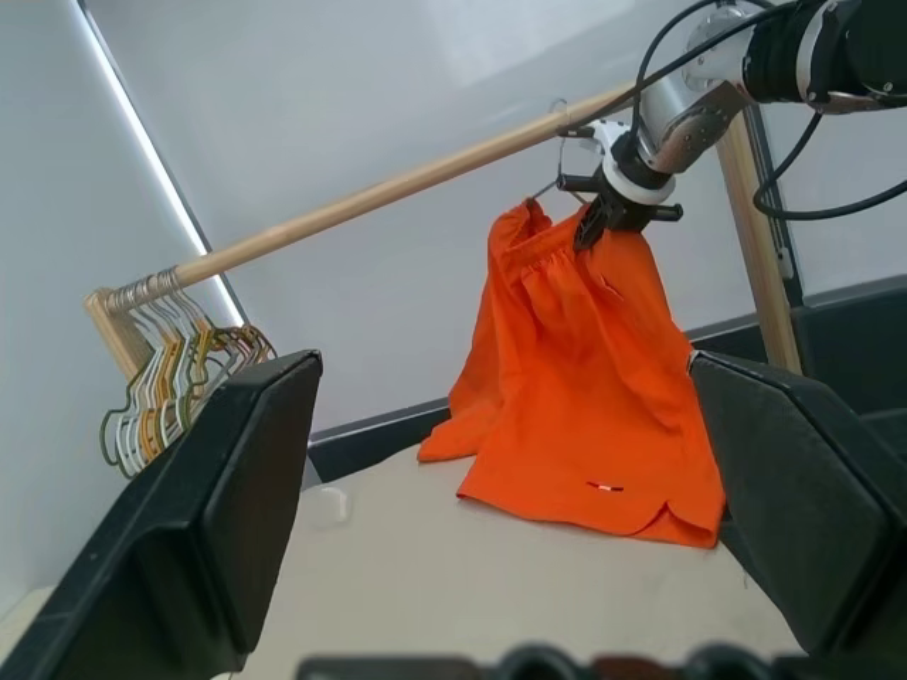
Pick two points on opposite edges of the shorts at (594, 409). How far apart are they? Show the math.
Real size ≈ 26.9 cm
Opposite edges: (558, 522), (648, 245)
Apparent size = √((648 - 558)² + (522 - 245)²) = 291 px
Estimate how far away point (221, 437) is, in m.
0.069
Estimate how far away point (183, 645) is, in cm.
6.6
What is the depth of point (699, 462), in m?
0.453
